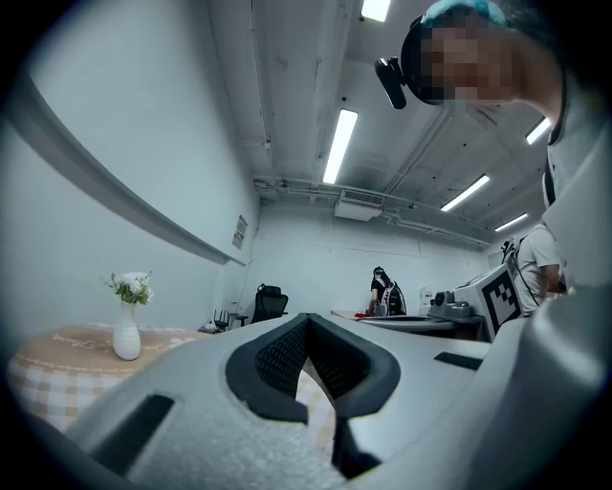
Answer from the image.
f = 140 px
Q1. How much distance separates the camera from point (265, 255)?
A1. 304.6 centimetres

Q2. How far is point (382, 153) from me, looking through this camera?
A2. 217.7 centimetres

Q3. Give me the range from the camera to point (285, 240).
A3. 319.4 centimetres

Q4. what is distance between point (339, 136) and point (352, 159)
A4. 108.8 centimetres

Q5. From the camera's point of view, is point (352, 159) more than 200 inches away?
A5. no

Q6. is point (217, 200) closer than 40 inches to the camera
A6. no

